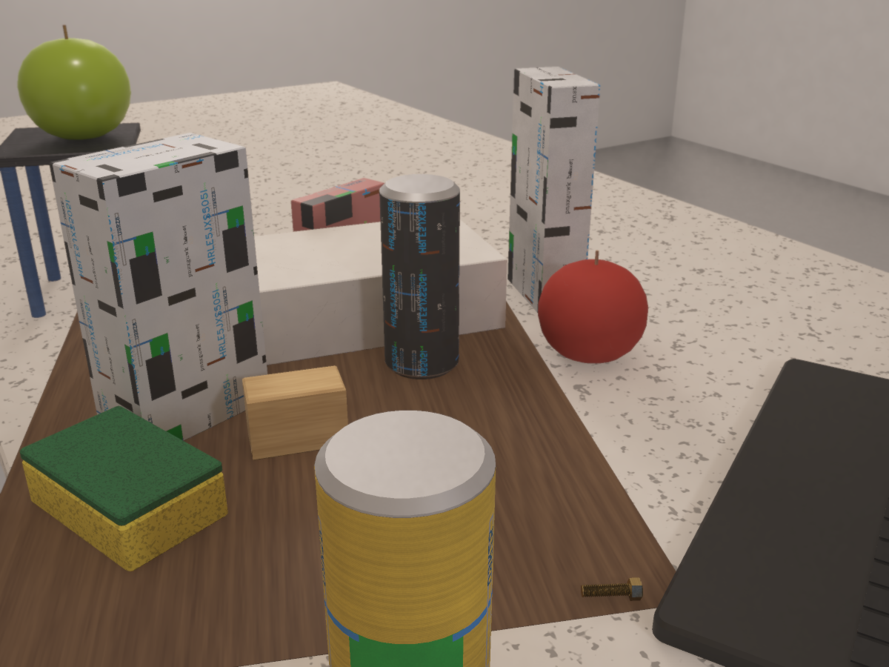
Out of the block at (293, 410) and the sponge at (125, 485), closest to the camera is the sponge.
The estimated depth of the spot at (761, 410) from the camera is 0.58 metres.
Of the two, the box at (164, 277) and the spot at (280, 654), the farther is the box at (164, 277).
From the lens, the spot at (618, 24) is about 3.86 metres away.
